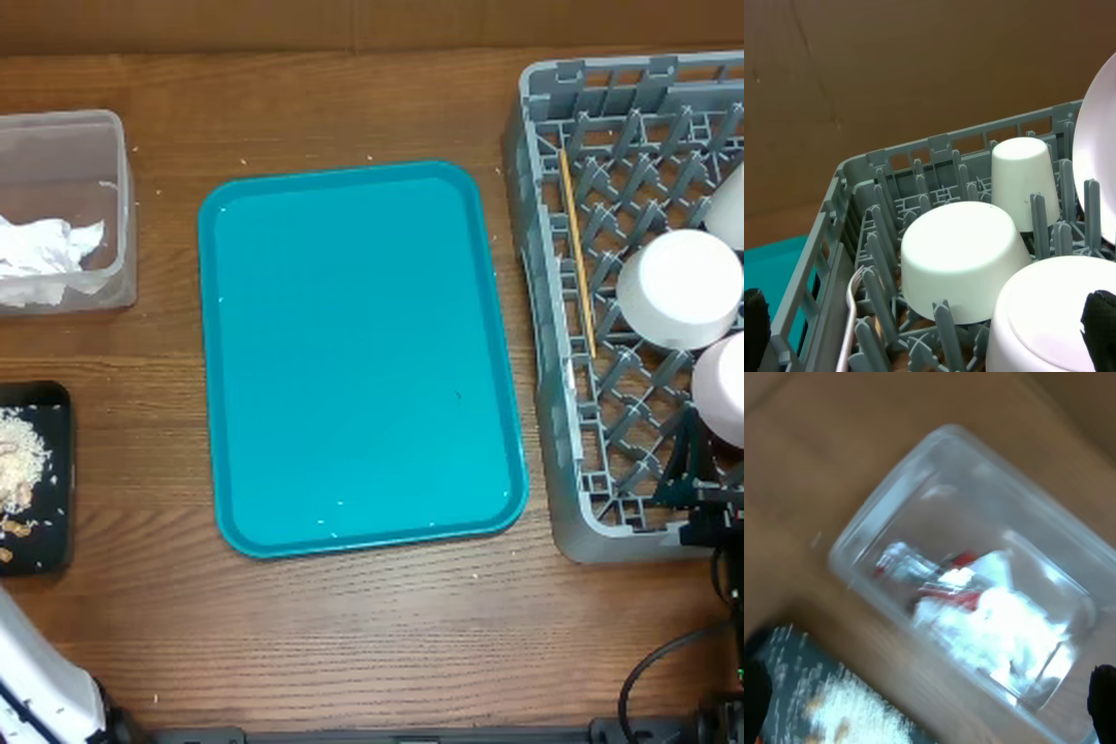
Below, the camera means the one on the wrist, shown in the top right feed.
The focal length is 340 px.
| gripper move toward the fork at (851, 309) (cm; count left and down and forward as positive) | [7.0, 16.5, 16.4] |
